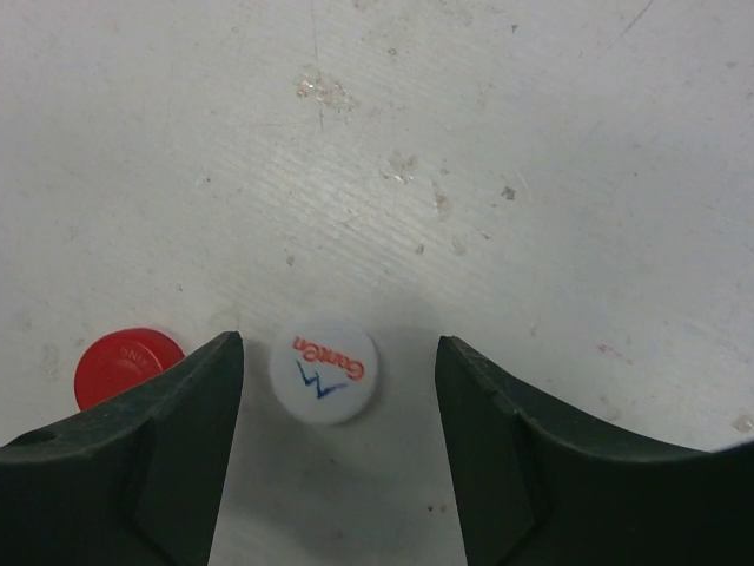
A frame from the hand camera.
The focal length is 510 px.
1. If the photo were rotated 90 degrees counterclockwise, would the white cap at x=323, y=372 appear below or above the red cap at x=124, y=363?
Above
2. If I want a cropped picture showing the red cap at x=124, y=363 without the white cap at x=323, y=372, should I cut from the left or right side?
Right
